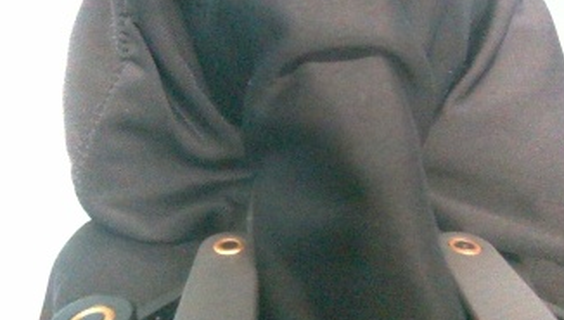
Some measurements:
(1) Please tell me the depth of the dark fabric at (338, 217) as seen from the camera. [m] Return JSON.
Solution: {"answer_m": 0.06}
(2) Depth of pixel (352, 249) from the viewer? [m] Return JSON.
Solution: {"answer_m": 0.06}
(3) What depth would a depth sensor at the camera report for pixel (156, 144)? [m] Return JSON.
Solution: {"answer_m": 0.10}
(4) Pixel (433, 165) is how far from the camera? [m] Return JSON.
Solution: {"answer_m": 0.10}
